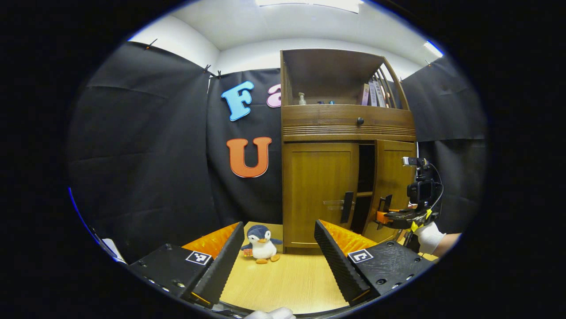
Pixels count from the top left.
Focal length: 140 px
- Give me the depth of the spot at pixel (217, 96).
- approximately 84.9 cm
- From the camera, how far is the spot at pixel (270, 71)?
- approximately 85.2 cm
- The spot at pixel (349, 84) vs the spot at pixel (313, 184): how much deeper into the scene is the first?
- approximately 21.6 cm
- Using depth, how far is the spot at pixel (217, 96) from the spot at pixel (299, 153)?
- approximately 82.3 cm
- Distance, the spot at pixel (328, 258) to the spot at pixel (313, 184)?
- approximately 36.9 cm
